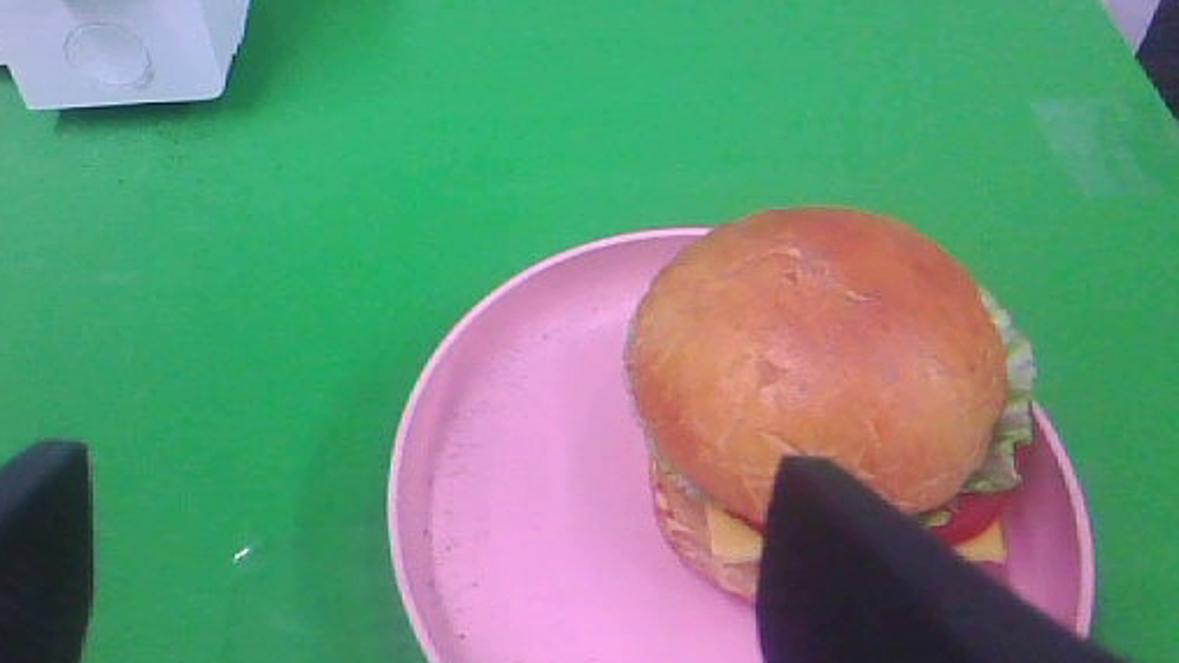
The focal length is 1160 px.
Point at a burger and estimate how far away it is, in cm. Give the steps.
Pixel: (822, 375)
Edges: (642, 422), (1033, 363)
Size in pixels = sqrt((1033 - 642)**2 + (422 - 363)**2) = 395 px
Physical size ~ 10.2 cm
Depth = focal length * physical size / size in pixels = 1160 * 10.2 / 395 = 30.0 cm
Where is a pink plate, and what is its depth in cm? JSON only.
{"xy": [470, 526], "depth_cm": 37.2}
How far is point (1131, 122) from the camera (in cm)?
47.0
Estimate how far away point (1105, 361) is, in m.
0.398
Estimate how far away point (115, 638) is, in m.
0.369
